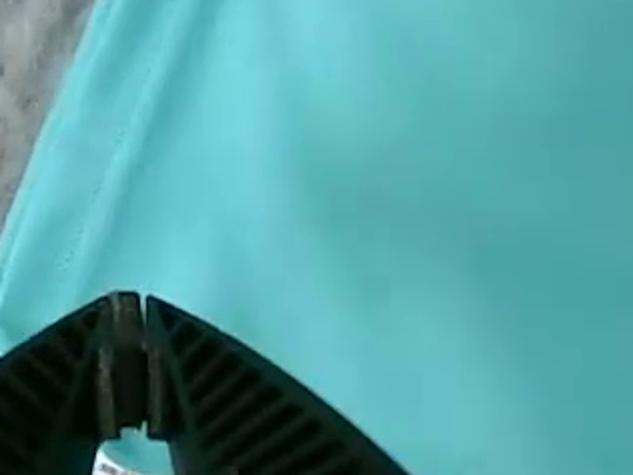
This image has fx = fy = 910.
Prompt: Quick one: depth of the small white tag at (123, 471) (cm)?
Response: about 20.7 cm

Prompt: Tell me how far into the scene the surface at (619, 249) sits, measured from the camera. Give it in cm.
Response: about 21.8 cm

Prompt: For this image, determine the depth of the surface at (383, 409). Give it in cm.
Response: about 21.4 cm

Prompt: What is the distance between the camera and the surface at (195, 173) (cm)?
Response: about 19.3 cm

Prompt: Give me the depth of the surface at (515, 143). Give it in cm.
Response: about 20.6 cm

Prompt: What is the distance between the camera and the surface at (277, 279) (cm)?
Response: about 20.2 cm

